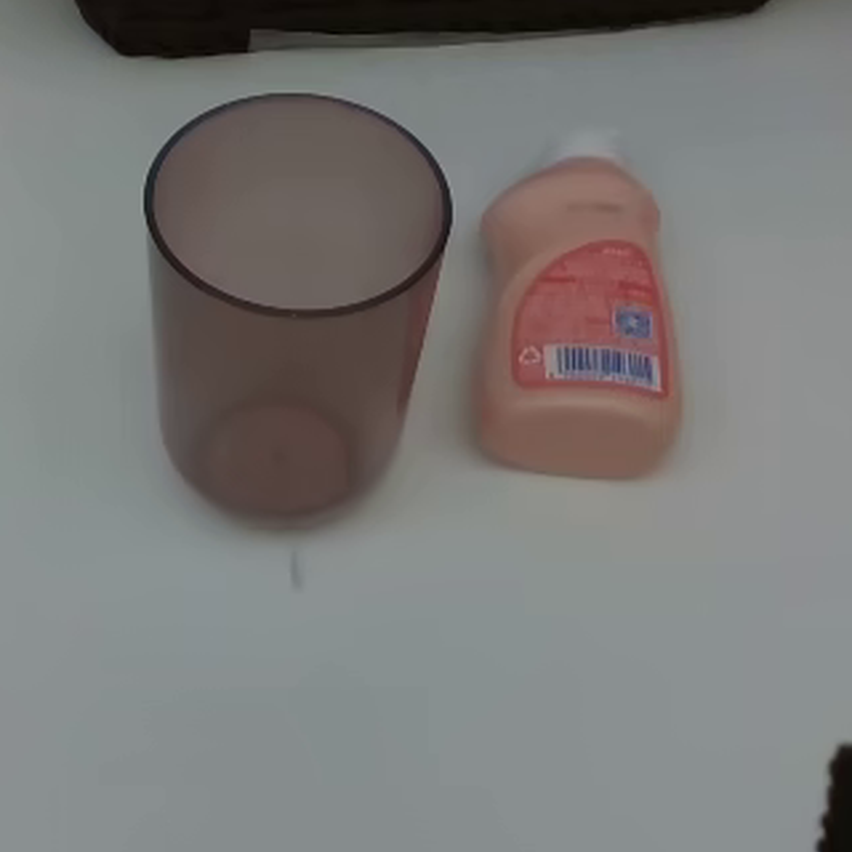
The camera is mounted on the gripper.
[INFO] the pink bottle located at 576,323 depth along approach from fingertips: 301 millimeters
[INFO] required lateral move for the pink bottle located at 576,323: Right
[INFO] the mauve cup located at 296,310 from gripper fingertips: 223 millimeters
